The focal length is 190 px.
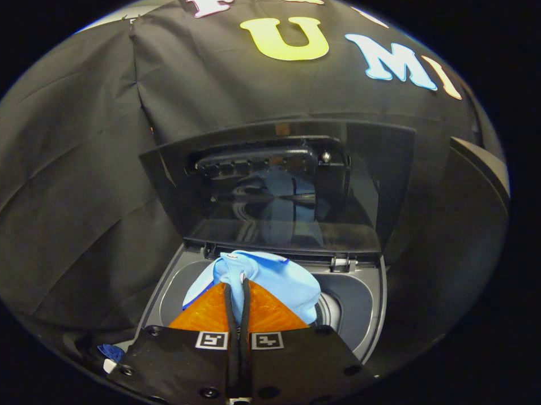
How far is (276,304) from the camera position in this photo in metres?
0.099

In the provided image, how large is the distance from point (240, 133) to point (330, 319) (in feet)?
1.215

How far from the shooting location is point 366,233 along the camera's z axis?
10.28 inches

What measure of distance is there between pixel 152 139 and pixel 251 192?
57.9cm

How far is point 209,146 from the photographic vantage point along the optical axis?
0.210 m

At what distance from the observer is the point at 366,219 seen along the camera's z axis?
0.247 meters

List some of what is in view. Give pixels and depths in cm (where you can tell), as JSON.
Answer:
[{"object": "light blue garment", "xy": [271, 279]}, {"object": "lid", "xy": [282, 191], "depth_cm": 25.0}, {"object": "washing machine", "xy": [361, 304], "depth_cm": 23.1}]

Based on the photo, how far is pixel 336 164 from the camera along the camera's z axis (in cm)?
20.8

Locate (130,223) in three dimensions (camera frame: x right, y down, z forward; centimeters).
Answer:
(-50.6, 8.3, 53.4)

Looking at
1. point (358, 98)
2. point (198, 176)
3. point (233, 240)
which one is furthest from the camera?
point (358, 98)

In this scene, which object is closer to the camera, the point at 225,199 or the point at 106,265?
the point at 225,199

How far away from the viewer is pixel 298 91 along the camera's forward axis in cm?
57.1

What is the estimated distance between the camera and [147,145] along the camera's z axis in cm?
55.1

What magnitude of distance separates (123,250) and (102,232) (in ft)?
0.392

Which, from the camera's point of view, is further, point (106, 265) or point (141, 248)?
point (141, 248)

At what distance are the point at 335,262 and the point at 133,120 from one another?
78.0 cm

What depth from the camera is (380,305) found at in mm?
201

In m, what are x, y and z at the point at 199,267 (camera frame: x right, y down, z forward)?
(-0.135, 0.146, 0.323)
